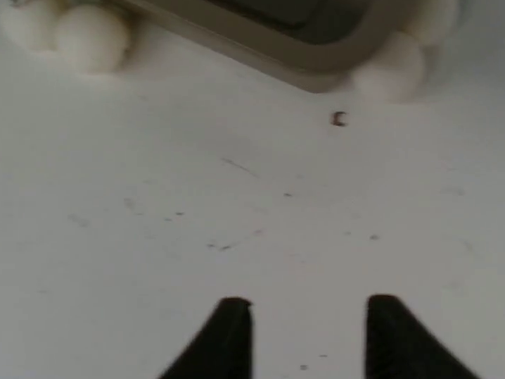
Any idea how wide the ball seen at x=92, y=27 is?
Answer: 4.3 centimetres, roughly.
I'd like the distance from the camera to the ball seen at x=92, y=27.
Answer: Looks like 36.8 centimetres.
